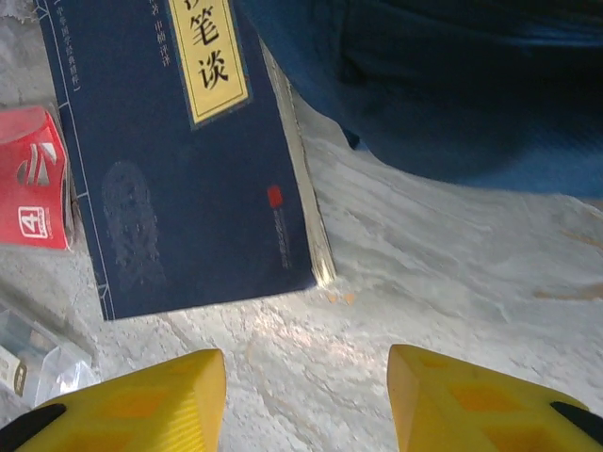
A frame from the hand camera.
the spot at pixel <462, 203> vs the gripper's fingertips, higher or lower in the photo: higher
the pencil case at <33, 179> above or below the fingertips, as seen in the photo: above
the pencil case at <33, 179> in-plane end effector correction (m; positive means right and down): -0.16, -0.01
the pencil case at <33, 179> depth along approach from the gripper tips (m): 0.13
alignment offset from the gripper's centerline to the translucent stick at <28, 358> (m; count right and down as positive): -0.16, 0.09
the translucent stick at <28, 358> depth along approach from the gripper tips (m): 0.08
